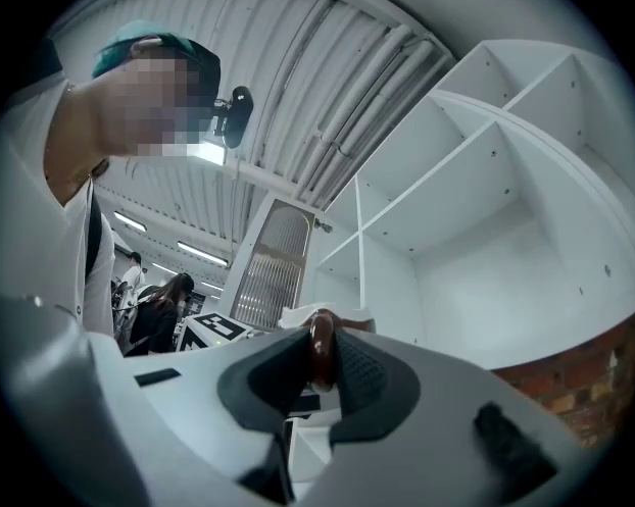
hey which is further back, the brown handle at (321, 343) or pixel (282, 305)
pixel (282, 305)
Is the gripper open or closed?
The gripper is closed on an object.
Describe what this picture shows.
A wide-angle view from a gripper with black jaws holding a glossy brown object, with empty white shelves on the right, a person in a teal cap on the left and more people in the background under a white ribbed ceiling.
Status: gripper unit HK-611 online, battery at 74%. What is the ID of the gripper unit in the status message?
HK-611
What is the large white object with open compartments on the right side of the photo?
A shelving unit
